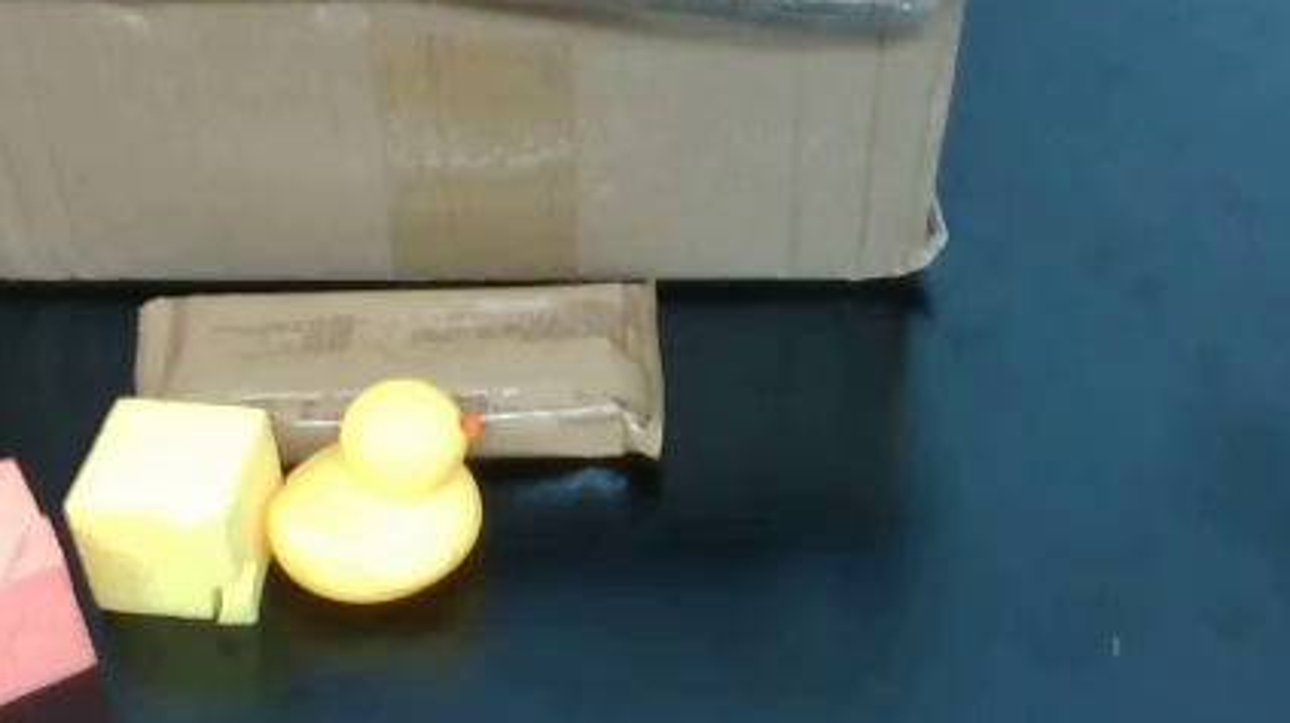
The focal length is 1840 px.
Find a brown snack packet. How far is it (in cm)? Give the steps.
Location: (556, 364)
Opposite edges: (138, 383), (660, 370)
Span in pixels = √((660 − 138)² + (383 − 370)²) = 522 px
True span ≈ 13.2 cm
Depth = focal length × true span / span in pixels = 1840 × 13.2 / 522 = 46.5 cm
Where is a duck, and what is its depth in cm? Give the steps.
Location: (379, 517)
Opposite edges: (314, 590), (468, 413)
Span in pixels = √((468 − 314)² + (590 − 413)²) = 235 px
True span ≈ 5.5 cm
Depth = focal length × true span / span in pixels = 1840 × 5.5 / 235 = 43.1 cm
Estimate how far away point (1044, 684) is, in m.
0.42
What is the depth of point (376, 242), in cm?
50.9
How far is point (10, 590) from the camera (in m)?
0.40
